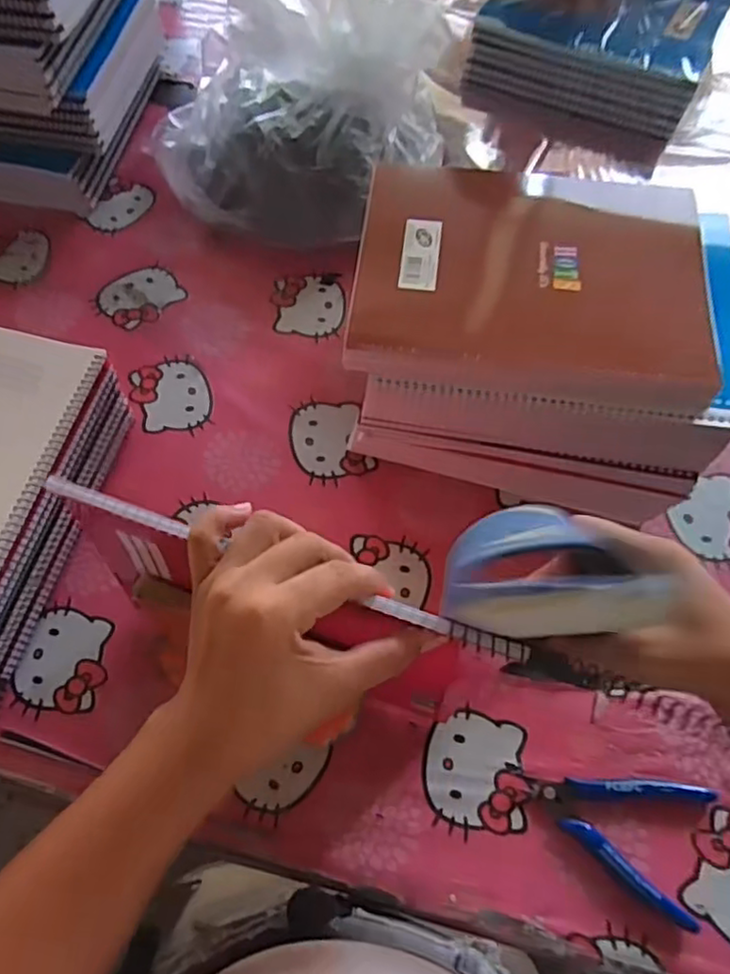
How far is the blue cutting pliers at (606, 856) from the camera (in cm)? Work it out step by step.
Edge pixels: (523, 798), (717, 798)
True size across the view ≈ 13.0 cm
Size in the image = 717 - 523 = 194 px
Focal length ≈ 660 px
Depth = focal length * true size / size in the image = 660 * 13.0 / 194 = 44.2 cm
